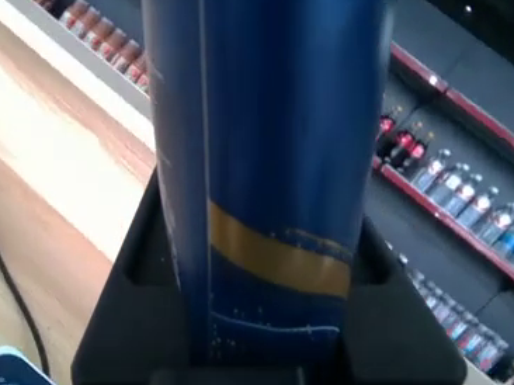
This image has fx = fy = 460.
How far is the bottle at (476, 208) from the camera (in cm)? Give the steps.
Actual size: about 19.7 cm
Edge pixels: (461, 224), (497, 188)
Size in pixels = sqrt((497 - 461)^2 + (224 - 188)^2) = 51 px
Depth = focal length * actual size / size in pixels = 460 * 19.7 / 51 = 177.7 cm
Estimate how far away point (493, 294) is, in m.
1.91
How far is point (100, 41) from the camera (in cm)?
193.0
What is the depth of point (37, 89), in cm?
51.0
